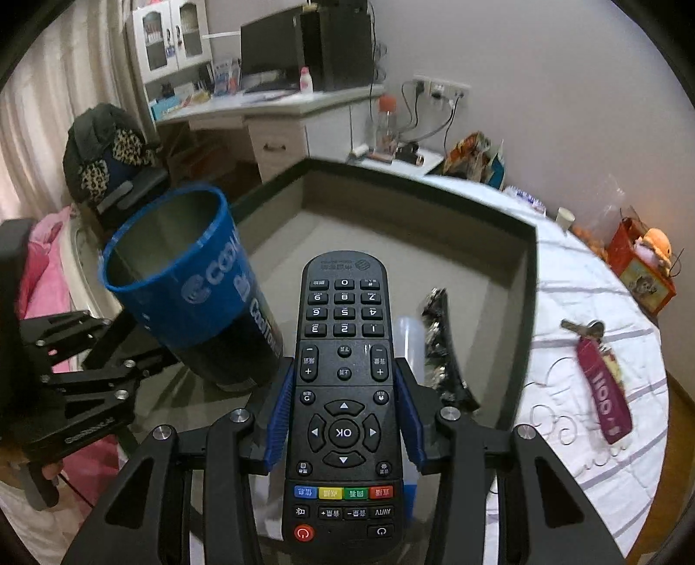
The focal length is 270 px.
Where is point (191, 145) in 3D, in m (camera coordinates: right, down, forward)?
(-1.174, -1.182, 1.593)

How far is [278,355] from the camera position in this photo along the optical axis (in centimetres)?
16.0

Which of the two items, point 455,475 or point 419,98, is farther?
point 419,98

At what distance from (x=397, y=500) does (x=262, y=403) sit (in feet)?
0.199

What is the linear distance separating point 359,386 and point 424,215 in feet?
0.567

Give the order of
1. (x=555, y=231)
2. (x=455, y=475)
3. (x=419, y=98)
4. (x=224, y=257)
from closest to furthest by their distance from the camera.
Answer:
(x=455, y=475) → (x=224, y=257) → (x=555, y=231) → (x=419, y=98)

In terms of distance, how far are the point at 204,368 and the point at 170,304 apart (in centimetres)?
5.2

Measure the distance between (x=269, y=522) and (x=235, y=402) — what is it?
0.080 meters

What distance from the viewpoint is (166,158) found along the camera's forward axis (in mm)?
1226

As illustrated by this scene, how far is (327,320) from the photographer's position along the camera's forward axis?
12.6cm

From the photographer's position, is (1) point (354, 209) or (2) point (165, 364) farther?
(1) point (354, 209)

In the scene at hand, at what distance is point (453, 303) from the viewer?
19.3 cm

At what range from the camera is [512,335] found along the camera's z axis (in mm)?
145

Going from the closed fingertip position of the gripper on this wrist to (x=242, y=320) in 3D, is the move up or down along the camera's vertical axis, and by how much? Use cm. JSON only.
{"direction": "up", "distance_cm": 2.6}

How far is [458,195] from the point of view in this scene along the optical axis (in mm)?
195

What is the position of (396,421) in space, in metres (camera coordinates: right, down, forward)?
(0.021, 0.048, 0.094)

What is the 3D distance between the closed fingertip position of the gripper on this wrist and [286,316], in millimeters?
80

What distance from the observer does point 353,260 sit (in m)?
0.149

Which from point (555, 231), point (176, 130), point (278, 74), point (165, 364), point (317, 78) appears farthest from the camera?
point (176, 130)

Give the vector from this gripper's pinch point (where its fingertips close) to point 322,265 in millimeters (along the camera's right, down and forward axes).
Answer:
(-12, -54, 17)

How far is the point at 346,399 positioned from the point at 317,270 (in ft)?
0.236

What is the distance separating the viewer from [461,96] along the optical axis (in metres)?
0.739

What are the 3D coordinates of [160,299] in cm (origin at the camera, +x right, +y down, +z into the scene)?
(-6.4, 0.1, 7.9)

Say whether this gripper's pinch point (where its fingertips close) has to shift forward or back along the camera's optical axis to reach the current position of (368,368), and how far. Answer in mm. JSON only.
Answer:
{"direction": "back", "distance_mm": 20}

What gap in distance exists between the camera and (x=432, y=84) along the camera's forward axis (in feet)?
2.527

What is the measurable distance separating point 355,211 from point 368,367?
0.185m

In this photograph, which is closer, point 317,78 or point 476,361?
point 476,361
